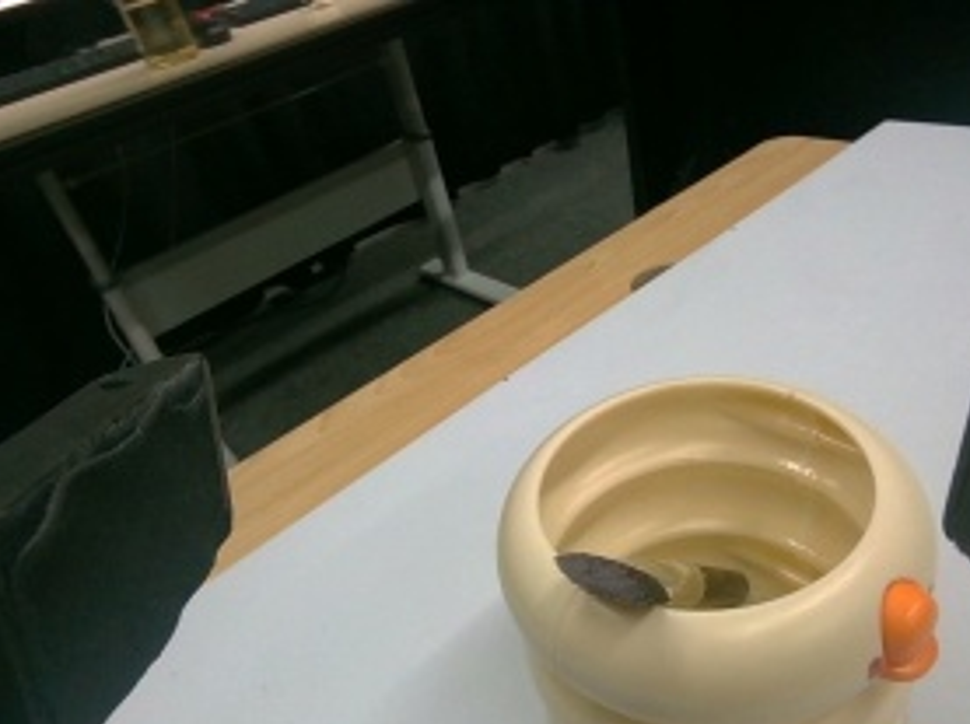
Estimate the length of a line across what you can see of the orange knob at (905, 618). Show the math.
True size ~ 2.1 cm
Edge pixels: (905, 578), (905, 680)
Apparent size = 680 - 578 = 102 px
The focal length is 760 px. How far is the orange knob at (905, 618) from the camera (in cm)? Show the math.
Depth = focal length * true size / apparent size = 760 * 2.1 / 102 = 15.6 cm
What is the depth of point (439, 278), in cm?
197.7
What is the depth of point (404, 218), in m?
2.309
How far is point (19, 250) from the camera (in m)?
1.317
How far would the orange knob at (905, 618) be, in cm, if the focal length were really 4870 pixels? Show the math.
Depth = focal length * true size / apparent size = 4870 * 2.1 / 102 = 100.3 cm
